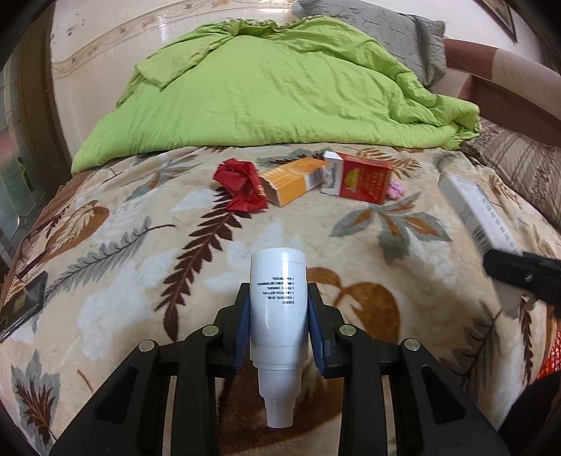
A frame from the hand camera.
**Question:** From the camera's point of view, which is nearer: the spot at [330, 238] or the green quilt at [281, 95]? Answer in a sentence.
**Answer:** From the camera's viewpoint, the closer of the spot at [330, 238] and the green quilt at [281, 95] is the spot at [330, 238].

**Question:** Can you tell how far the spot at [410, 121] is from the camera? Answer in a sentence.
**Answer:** Measured from the camera, the spot at [410, 121] is 505 mm away.

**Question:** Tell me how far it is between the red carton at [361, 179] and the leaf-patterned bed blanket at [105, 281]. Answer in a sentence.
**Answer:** The straight-line distance between the red carton at [361, 179] and the leaf-patterned bed blanket at [105, 281] is 325 mm.

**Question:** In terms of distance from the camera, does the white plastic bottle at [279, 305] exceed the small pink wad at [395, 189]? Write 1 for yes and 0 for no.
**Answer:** 0

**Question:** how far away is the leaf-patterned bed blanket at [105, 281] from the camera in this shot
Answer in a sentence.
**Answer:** The z-distance from the camera to the leaf-patterned bed blanket at [105, 281] is 171 mm.

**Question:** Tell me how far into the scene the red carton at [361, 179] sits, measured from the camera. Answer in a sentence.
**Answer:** From the viewpoint of this photo, the red carton at [361, 179] is 255 mm away.

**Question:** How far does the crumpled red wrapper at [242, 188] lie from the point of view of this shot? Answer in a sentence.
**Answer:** The camera is separated from the crumpled red wrapper at [242, 188] by 261 mm.

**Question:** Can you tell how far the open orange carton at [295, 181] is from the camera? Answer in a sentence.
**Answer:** Along the camera's viewing axis, the open orange carton at [295, 181] is 268 mm out.

